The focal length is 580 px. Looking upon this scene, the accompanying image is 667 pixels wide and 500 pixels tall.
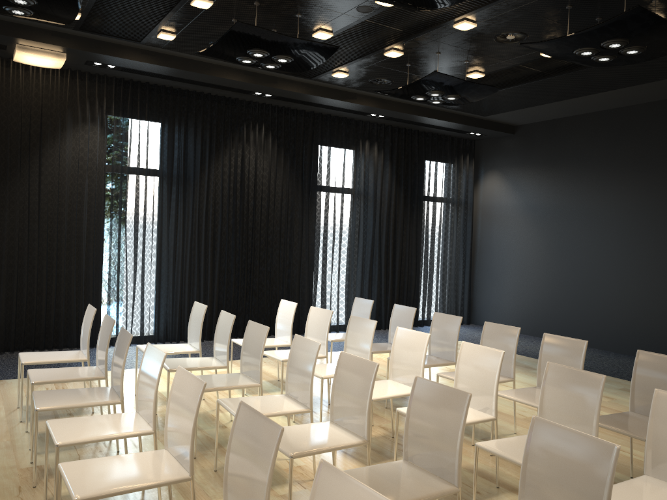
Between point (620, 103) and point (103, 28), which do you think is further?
point (620, 103)

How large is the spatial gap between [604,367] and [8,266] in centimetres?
752

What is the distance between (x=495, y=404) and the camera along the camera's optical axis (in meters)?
3.61

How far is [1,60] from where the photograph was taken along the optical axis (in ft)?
21.9

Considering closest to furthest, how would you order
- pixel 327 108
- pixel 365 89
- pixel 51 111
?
pixel 51 111 < pixel 365 89 < pixel 327 108

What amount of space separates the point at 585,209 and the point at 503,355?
20.7 feet

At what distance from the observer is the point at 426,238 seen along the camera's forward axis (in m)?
10.2

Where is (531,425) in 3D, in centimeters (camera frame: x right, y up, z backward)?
(78, -69, -227)

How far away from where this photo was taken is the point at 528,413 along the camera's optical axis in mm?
5297

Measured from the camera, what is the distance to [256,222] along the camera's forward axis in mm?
8517

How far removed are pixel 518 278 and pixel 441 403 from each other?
797cm

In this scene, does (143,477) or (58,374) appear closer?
(143,477)

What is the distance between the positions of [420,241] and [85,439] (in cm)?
779

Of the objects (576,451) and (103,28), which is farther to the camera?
(103,28)

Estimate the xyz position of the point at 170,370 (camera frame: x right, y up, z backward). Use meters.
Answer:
(-1.26, -0.94, -4.47)

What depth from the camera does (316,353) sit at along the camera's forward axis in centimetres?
363

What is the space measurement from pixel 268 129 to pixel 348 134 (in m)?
1.44

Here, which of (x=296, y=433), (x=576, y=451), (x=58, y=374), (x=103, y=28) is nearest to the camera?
(x=576, y=451)

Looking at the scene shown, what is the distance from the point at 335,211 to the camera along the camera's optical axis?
9.19m

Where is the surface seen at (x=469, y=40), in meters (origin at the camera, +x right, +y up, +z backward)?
(1.42, 2.20, -6.05)

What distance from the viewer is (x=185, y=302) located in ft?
26.0

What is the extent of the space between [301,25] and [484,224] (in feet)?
20.3

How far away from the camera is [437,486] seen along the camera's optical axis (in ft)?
8.30
